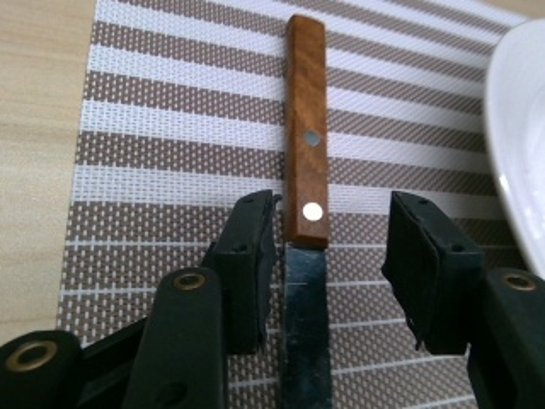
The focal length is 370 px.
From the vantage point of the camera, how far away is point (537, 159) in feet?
0.52

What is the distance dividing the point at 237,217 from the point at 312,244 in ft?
0.08

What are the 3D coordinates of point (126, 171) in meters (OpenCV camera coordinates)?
(-0.043, -0.010, 0.113)

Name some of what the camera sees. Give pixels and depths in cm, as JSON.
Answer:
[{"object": "knife", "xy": [307, 196], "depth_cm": 10.9}, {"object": "striped placemat", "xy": [154, 128], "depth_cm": 12.1}]

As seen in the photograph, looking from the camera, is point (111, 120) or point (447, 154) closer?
point (111, 120)

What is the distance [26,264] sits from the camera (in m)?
0.10

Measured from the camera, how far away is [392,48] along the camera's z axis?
176 millimetres

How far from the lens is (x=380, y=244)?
0.418ft

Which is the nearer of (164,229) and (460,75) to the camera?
(164,229)

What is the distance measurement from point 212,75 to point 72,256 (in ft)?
0.25

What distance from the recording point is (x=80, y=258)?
10.0 cm

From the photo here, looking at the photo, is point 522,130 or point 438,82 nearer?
point 522,130

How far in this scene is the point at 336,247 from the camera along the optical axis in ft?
0.40

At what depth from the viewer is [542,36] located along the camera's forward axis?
158 mm

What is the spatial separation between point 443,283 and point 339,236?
0.06 meters

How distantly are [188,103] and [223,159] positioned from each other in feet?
0.08

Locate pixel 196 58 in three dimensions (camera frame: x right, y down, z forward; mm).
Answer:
(-27, -53, 138)

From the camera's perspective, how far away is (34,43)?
0.399 feet
